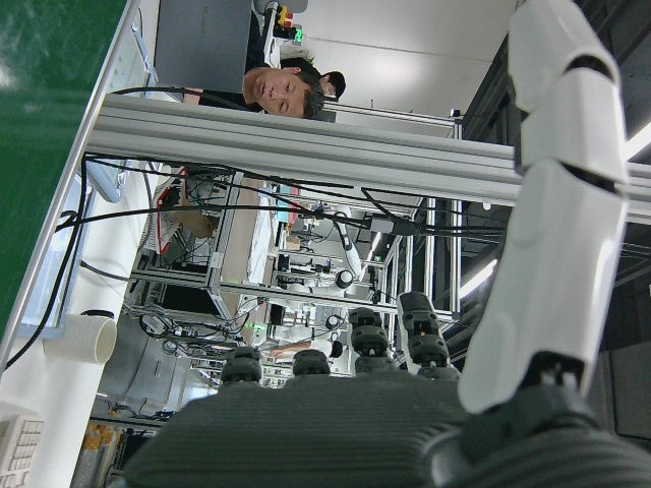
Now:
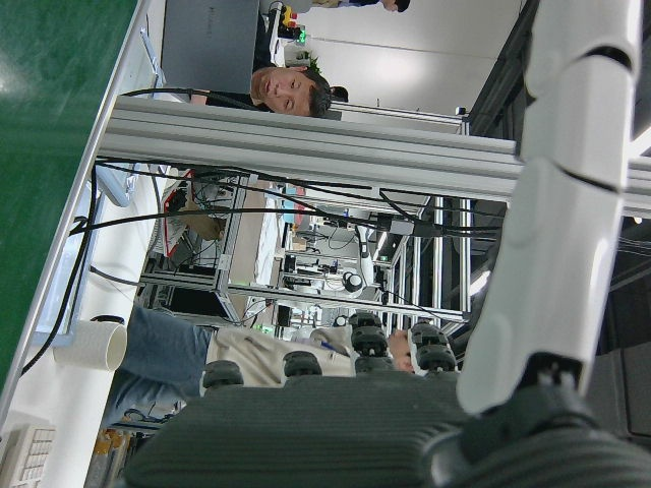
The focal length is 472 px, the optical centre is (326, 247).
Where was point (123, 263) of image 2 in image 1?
[114, 259]
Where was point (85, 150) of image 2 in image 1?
[73, 146]
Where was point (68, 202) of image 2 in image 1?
[56, 196]
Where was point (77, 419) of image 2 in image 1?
[66, 412]
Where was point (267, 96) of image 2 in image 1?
[261, 97]
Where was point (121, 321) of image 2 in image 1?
[111, 316]
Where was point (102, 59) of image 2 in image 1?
[90, 59]
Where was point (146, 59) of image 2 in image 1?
[139, 57]
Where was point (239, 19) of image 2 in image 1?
[232, 19]
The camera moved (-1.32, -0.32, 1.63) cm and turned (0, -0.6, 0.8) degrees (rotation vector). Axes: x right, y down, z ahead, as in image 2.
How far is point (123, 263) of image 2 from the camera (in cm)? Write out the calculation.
Same point in image 1: (114, 259)
Lens distortion: small
With the camera's turn undone = (114, 259) rotated by (0, 0.6, -0.8) degrees = (120, 262)
Shift in x = 120 - 123 = -3 px, too small to triangulate
Depth by eye ≈ 103.9 cm
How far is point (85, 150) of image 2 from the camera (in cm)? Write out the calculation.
Same point in image 1: (73, 146)
Lens distortion: small
With the camera's turn undone = (73, 146) rotated by (0, 0.6, -0.8) degrees = (78, 150)
Shift in x = 78 - 85 = -7 px, too small to triangulate
Depth by eye ≈ 31.7 cm
